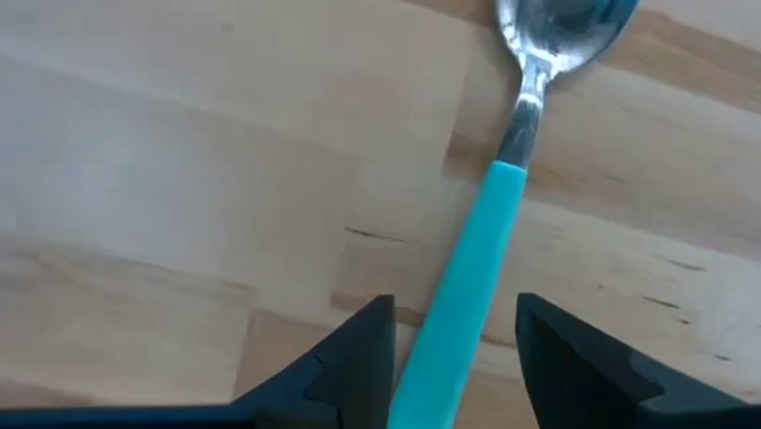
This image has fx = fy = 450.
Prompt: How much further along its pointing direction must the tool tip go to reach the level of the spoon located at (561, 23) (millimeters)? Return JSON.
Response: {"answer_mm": 43}

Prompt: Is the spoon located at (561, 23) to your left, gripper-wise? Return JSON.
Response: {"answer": false}

